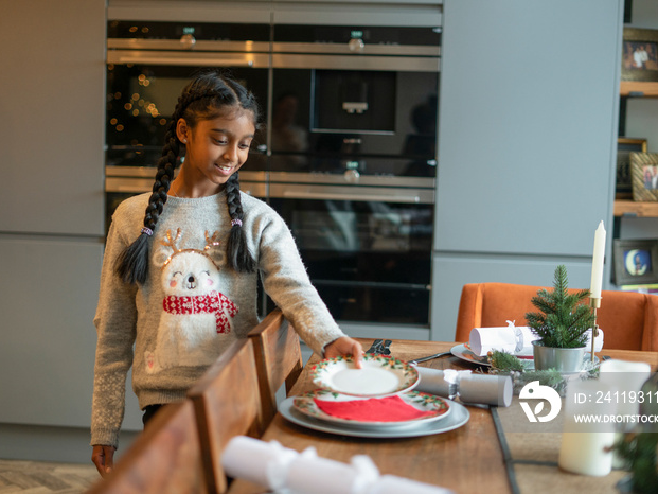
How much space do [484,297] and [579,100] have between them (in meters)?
0.98

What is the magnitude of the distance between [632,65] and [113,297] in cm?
219

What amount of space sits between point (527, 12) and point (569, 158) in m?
0.53

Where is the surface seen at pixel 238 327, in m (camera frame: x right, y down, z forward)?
(-0.17, 0.16, 1.37)

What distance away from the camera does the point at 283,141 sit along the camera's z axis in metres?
2.57

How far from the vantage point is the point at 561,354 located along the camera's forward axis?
1186 mm

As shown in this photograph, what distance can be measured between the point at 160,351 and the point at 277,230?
0.33 metres

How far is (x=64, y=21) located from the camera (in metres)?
2.60

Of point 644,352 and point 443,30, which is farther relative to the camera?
point 443,30

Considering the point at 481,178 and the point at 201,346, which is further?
the point at 481,178

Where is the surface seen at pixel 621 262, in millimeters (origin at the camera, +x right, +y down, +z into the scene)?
(1114, 59, 2691)

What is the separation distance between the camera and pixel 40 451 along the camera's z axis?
9.04 feet

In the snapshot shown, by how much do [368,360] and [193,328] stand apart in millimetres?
397

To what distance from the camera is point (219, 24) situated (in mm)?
2567

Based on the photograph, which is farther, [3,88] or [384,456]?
[3,88]

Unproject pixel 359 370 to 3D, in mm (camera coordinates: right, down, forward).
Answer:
(46, 186, 1066)

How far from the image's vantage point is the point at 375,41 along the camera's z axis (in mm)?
2523

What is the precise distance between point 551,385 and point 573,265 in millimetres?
1452

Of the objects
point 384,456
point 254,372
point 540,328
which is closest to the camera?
point 384,456

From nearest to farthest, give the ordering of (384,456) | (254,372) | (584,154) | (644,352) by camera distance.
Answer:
(384,456) < (254,372) < (644,352) < (584,154)

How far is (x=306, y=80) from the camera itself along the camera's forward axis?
2.55 meters

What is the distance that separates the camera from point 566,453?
2.73 ft

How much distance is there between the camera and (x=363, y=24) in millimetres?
2513
